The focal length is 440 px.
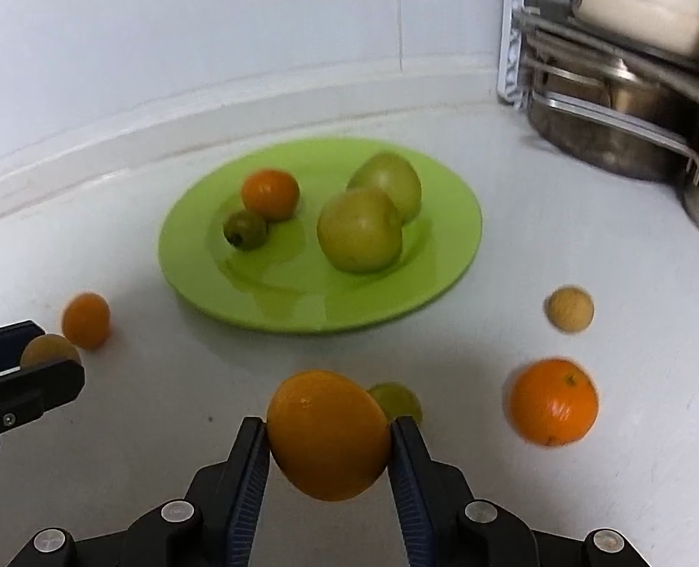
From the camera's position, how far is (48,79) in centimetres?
33.5

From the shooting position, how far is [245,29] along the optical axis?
0.381m

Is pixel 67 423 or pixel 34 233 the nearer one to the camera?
pixel 67 423

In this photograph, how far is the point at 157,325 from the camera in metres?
0.254

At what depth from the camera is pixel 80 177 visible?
15.86 inches

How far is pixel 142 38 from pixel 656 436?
0.514 m

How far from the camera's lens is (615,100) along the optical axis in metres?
0.320

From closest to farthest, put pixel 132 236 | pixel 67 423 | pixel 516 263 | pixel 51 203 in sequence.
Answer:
1. pixel 67 423
2. pixel 516 263
3. pixel 132 236
4. pixel 51 203

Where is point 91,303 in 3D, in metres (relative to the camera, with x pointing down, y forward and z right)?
(0.010, 0.235, -0.156)

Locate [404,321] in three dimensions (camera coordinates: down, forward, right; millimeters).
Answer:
(21, 247, 31)

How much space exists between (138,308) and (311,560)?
0.194 m

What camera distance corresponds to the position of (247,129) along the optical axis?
1.443ft

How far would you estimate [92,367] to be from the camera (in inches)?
9.05

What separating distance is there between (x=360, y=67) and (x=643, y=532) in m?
0.478

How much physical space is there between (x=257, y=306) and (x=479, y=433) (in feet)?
0.445

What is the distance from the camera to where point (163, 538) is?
2.51 inches

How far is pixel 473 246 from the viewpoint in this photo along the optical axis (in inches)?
10.30

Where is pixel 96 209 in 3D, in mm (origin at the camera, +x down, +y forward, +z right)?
(-74, 365, -239)

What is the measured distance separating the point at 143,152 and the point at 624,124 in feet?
1.527

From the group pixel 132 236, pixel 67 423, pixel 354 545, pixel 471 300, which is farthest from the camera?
pixel 132 236

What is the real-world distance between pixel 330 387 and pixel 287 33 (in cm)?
40.7

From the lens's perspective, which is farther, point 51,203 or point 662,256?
point 51,203

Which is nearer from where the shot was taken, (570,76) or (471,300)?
(471,300)
